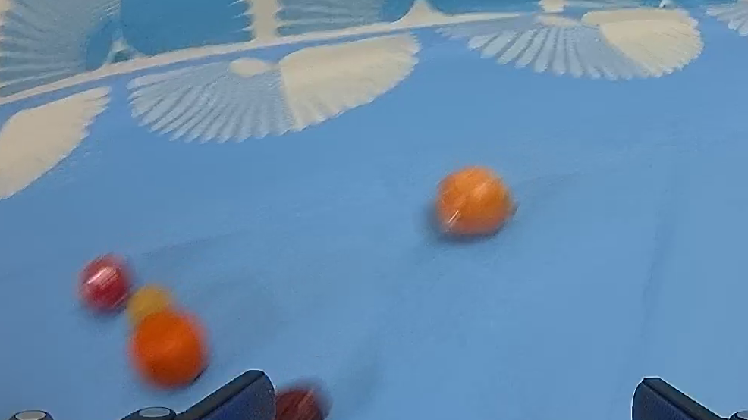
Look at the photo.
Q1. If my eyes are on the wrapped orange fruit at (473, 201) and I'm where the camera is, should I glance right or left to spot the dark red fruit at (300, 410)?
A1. left

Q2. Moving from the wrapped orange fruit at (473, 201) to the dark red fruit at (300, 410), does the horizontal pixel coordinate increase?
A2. no

